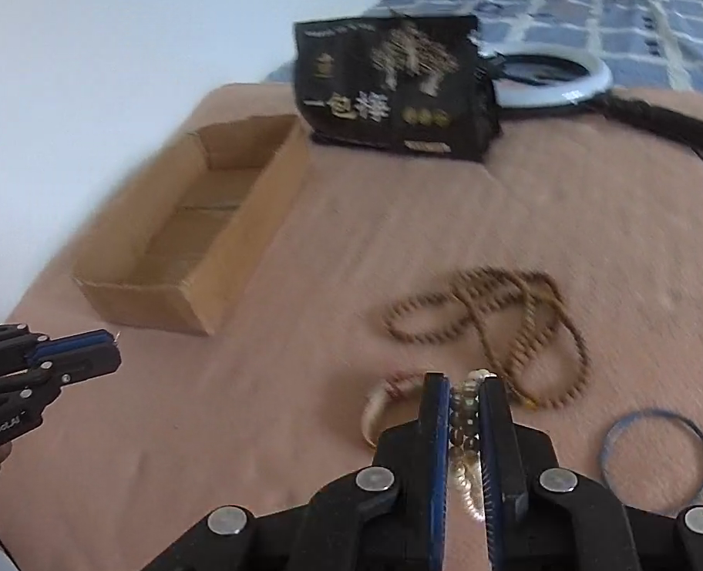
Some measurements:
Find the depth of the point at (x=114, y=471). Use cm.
That's 32.5cm.
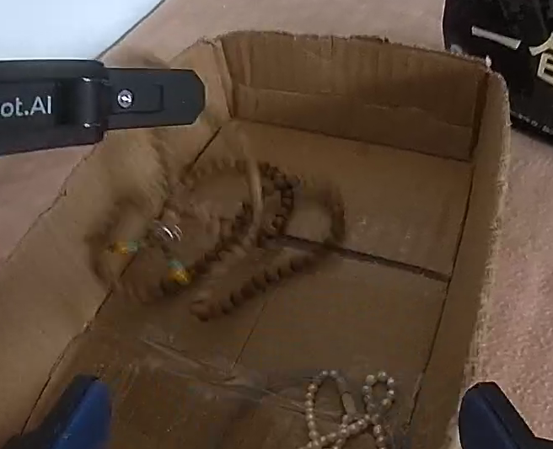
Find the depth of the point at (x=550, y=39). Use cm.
That's 23.9cm.
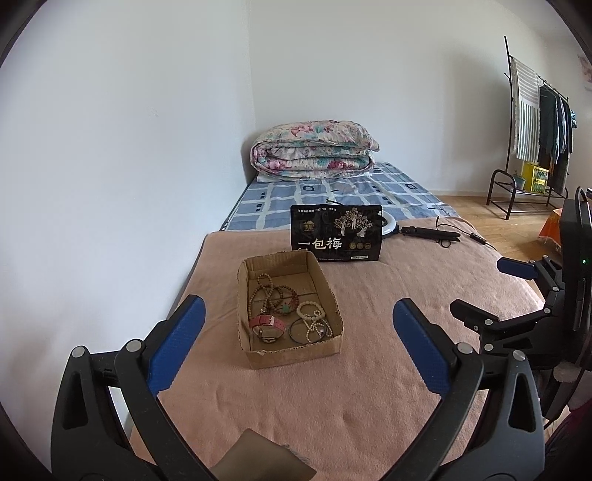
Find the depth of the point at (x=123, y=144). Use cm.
That's 31.4cm.
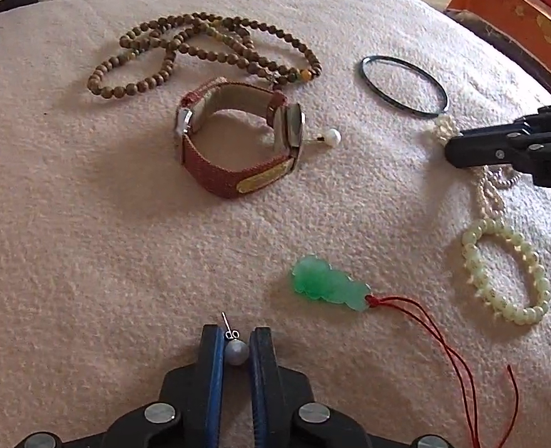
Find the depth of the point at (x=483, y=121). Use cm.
That's 25.6cm.
